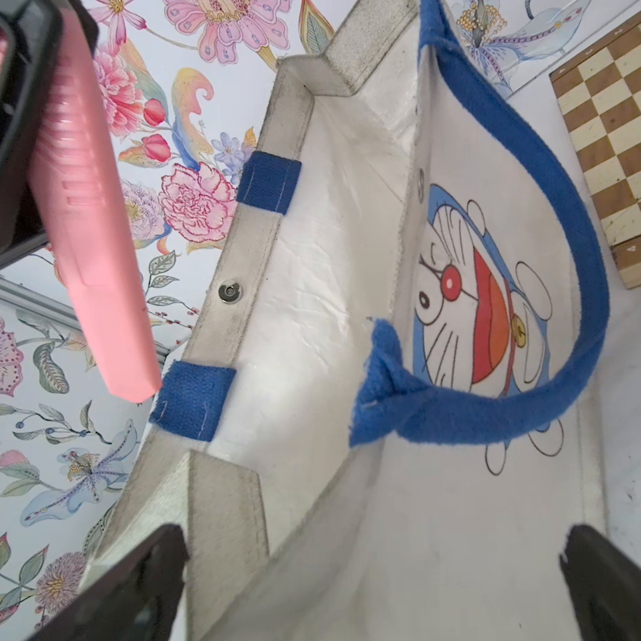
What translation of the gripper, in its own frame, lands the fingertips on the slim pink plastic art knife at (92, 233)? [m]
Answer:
It's 0.11m left, 0.05m up and 0.08m forward in the gripper's frame.
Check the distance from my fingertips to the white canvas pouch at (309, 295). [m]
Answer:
About 0.19m straight-line.
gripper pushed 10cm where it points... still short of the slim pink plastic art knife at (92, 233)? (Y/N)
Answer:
N
